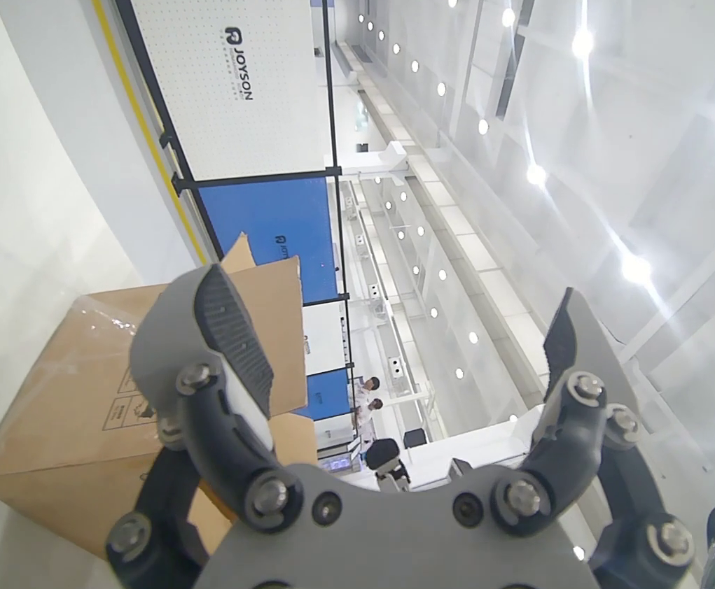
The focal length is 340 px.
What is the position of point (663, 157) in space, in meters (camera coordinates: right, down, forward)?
(2.510, -1.128, 2.338)

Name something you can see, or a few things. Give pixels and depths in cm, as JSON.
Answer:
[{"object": "box", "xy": [75, 394], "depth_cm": 29.8}]

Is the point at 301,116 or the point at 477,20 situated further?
the point at 477,20

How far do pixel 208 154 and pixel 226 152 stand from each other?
0.404 feet

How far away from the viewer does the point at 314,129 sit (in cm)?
236.3

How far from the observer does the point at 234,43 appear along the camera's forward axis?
1904mm

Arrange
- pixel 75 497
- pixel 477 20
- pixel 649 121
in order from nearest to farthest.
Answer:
1. pixel 75 497
2. pixel 649 121
3. pixel 477 20

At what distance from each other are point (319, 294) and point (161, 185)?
1.770m

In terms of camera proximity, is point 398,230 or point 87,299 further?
point 398,230

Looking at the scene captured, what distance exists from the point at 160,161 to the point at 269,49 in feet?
3.361

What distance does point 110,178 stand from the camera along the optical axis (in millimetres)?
1701

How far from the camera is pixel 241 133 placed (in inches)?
90.76

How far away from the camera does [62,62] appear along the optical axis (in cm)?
136.7

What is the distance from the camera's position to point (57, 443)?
0.266 m

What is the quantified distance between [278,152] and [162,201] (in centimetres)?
83.4

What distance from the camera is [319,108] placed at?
7.429 feet

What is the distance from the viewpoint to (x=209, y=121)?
2.212 m

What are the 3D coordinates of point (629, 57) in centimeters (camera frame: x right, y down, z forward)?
(233.6, -205.9, 239.9)
